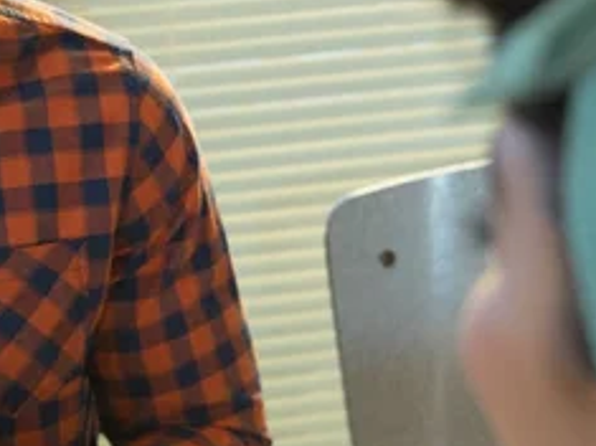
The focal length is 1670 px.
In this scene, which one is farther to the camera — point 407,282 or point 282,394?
point 282,394

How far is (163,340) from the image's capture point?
164 cm

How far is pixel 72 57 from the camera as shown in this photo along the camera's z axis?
1.62 m

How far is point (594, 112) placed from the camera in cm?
55

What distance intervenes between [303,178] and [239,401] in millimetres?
759

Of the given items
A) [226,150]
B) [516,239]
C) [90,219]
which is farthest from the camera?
[226,150]

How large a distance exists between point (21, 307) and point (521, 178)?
1013mm

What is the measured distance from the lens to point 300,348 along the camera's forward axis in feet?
7.97

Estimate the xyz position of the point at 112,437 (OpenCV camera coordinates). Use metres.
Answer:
(-0.19, 0.22, 1.69)

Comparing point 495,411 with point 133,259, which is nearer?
point 495,411

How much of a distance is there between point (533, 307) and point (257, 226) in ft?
5.83

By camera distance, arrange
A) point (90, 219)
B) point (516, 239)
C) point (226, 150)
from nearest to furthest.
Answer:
point (516, 239) → point (90, 219) → point (226, 150)

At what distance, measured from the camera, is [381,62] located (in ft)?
7.89

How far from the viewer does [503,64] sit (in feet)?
1.87

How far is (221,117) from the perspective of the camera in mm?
2333

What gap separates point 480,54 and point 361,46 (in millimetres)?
1708

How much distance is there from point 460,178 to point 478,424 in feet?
0.88

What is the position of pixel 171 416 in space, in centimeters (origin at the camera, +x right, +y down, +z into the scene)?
(-13, 19, 166)

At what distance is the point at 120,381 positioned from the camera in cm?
167

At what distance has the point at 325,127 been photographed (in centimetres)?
239

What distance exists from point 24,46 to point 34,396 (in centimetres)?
34

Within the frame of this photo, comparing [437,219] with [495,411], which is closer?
[495,411]

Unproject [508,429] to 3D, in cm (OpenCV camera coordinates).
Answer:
(8, 8, 65)
